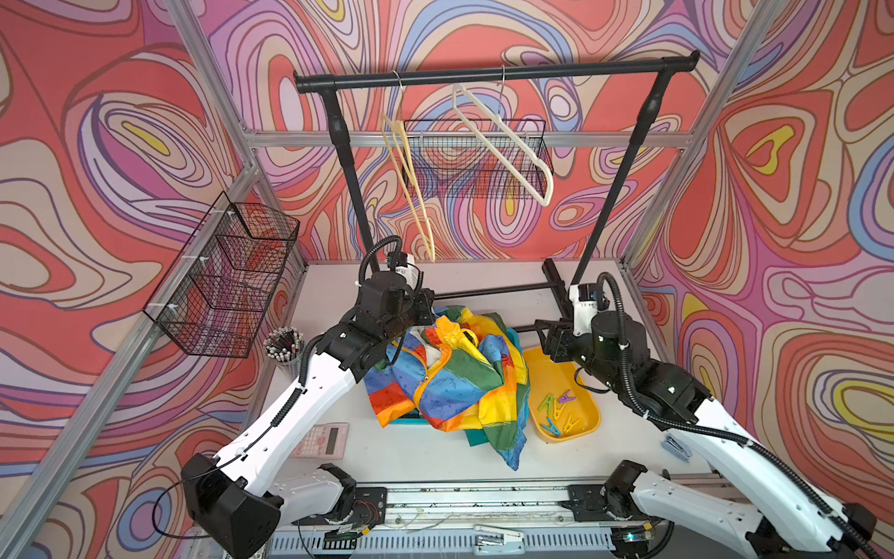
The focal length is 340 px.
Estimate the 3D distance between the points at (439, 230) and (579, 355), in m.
0.725
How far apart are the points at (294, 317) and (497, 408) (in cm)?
72.2
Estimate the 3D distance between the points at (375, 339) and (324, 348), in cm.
7.5
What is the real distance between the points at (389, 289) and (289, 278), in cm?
83.1
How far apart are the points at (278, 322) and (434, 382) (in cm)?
68.1
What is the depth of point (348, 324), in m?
0.537
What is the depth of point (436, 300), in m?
1.081
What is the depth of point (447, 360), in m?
0.719
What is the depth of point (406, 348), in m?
0.753
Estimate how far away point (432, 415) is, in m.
0.693
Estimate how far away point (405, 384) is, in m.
0.720
